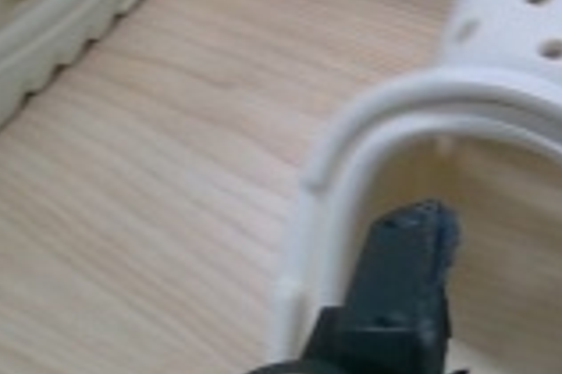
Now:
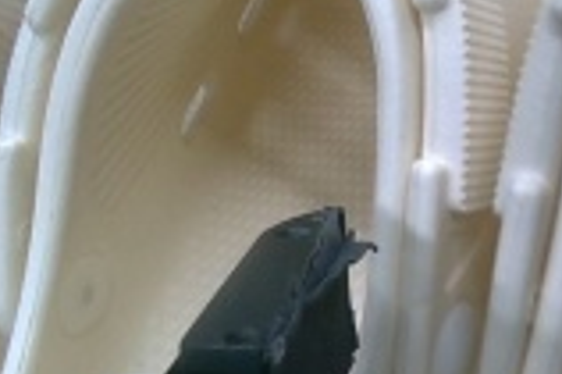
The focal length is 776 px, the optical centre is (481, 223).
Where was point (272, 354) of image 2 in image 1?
on the gripper
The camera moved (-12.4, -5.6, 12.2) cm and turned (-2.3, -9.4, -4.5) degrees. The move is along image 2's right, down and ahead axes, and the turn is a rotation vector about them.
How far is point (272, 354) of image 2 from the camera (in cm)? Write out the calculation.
In image 1: it moves with the camera, so can't triangulate
Depth: about 7.0 cm
